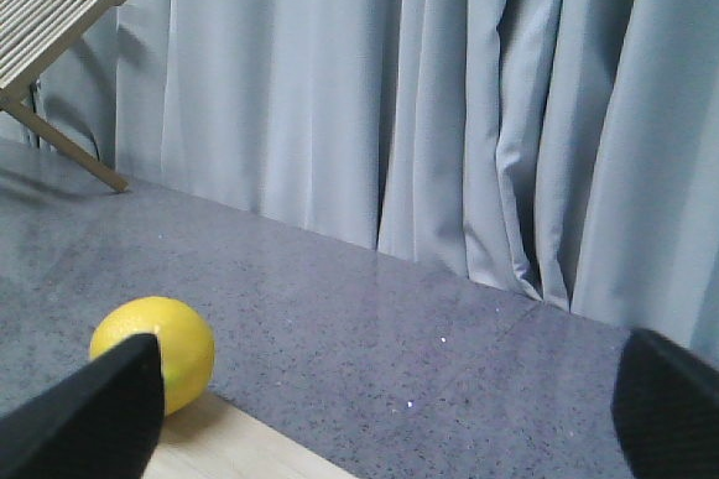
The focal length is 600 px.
The lemon at column 186, row 338 lies ahead of the gripper tips, along the gripper axis, by 7.2 in.
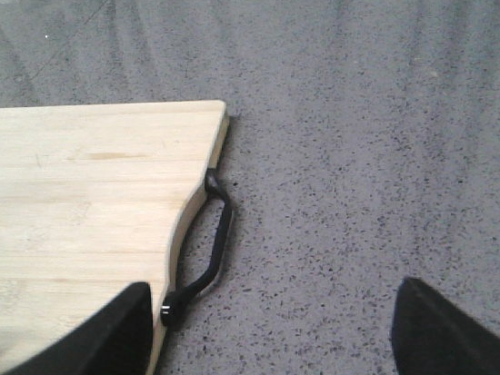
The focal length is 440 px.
The black handle at column 178, row 299 lies ahead of the gripper tips, along the gripper axis, by 3.7 in.
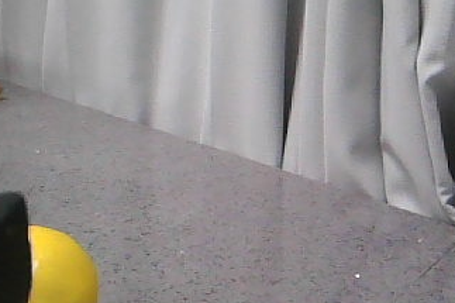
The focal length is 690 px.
The yellow lemon at column 62, row 302 lies ahead of the gripper tips, along the gripper axis, by 6.4 in.
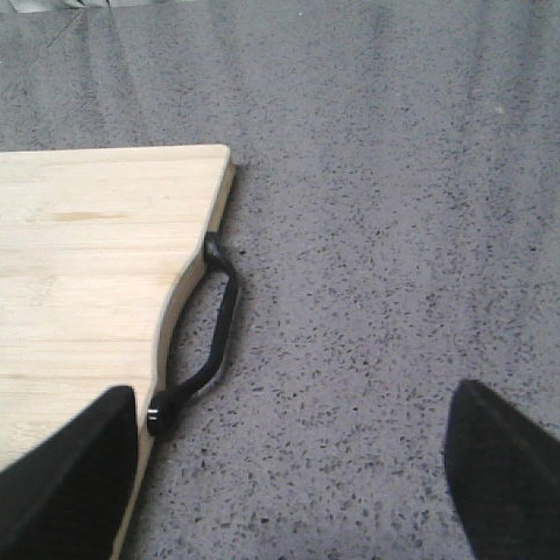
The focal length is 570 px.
The black handle at column 168, row 401 lies ahead of the gripper tips, along the gripper axis, by 3.7 in.
